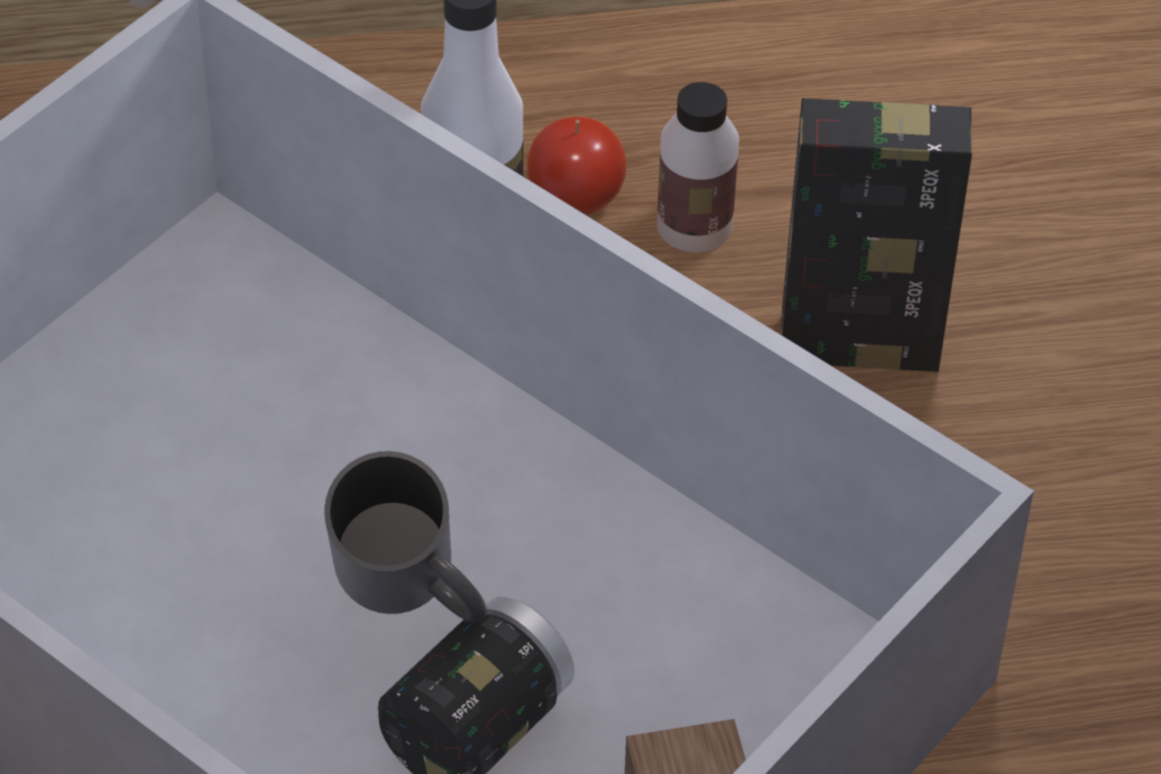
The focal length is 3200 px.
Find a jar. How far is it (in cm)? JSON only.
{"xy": [476, 691], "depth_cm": 169.0}
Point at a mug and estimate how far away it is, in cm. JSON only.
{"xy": [393, 530], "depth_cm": 176.5}
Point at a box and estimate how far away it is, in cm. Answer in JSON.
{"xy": [875, 231], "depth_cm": 183.8}
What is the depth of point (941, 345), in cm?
191.0
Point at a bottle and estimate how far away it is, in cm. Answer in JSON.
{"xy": [697, 170], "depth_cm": 193.4}
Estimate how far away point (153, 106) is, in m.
1.909
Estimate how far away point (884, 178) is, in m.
1.804
